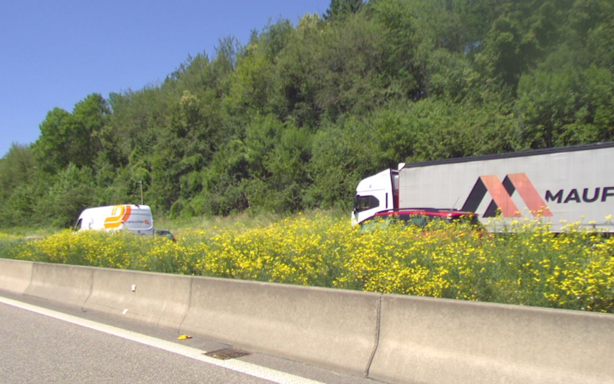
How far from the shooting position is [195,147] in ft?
207

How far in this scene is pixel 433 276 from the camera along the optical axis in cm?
559

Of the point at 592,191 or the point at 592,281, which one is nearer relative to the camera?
the point at 592,281

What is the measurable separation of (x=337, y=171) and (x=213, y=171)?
67.5 ft

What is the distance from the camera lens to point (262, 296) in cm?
662

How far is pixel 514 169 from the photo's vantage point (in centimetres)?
1977

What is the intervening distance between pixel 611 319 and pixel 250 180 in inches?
1924

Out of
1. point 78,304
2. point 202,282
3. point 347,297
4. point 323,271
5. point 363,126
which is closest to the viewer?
point 347,297

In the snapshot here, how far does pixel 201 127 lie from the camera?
212 feet

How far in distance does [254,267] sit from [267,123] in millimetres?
42025

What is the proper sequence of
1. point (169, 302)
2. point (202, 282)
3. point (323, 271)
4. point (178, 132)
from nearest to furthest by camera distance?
point (323, 271) < point (202, 282) < point (169, 302) < point (178, 132)

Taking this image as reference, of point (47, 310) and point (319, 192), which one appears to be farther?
point (319, 192)

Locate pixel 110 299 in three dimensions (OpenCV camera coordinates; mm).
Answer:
(-3590, 1907, 9462)

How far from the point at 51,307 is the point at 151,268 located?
111 inches

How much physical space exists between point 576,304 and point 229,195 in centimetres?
4584

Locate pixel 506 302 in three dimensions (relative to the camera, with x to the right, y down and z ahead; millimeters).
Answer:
(1750, 942, 4630)

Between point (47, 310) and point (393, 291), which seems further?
point (47, 310)

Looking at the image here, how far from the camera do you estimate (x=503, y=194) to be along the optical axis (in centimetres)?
1999

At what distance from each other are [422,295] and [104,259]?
24.9ft

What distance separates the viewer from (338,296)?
5758mm

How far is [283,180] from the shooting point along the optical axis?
146 feet

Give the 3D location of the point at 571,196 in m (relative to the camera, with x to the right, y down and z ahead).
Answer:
(9.08, 0.15, 18.32)

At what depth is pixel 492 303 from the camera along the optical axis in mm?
4560
